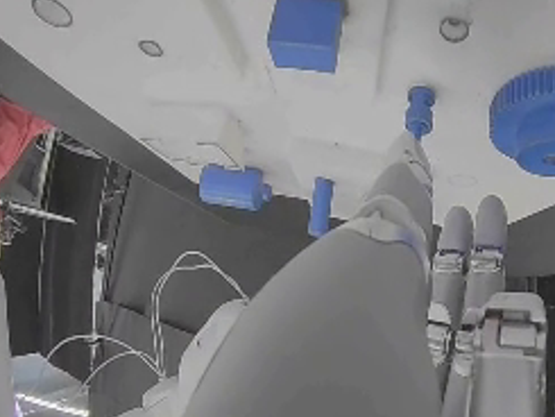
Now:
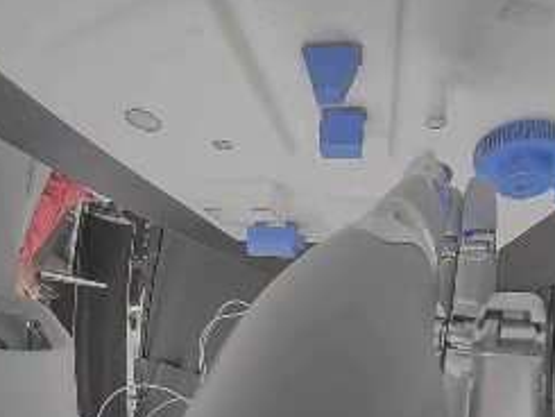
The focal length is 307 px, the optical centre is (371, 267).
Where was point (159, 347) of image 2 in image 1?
[122, 291]
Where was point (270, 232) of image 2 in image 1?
[227, 177]
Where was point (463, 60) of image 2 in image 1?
out of view
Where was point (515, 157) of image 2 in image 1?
[547, 118]
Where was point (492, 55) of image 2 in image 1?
out of view
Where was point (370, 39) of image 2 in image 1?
out of view
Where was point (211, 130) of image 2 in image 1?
[135, 26]
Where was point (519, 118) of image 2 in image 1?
out of view
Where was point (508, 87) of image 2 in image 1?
out of view
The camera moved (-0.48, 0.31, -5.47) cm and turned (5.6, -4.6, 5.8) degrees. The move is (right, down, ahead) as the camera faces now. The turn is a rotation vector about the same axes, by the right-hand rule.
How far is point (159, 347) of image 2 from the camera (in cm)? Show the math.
Match in image 1: (122, 291)
Lens distortion: too large to triangulate
Estimated depth ≈ 125.3 cm
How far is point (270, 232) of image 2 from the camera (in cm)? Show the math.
Match in image 1: (227, 177)
Lens distortion: too large to triangulate
Estimated depth ≈ 33.8 cm
